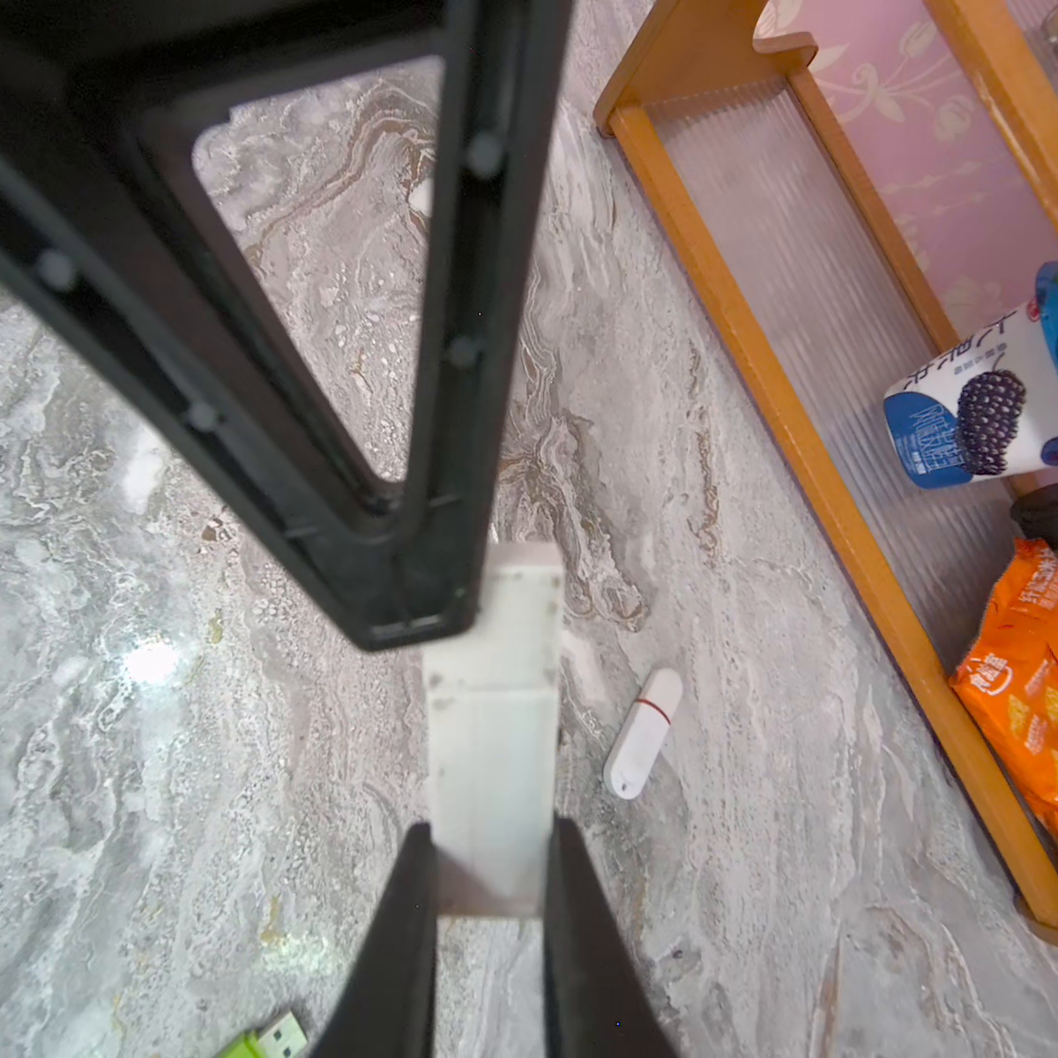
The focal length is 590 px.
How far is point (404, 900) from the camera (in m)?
0.074
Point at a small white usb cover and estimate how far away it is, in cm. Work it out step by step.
Location: (651, 714)
Opposite edges: (617, 794), (670, 669)
Apparent span = sqrt((670 - 617)^2 + (794 - 669)^2) = 136 px
Real span: about 5.7 cm
Depth = focal length * real span / apparent span = 590 * 5.7 / 136 = 24.7 cm
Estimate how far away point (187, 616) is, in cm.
21.5
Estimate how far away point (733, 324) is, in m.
0.324
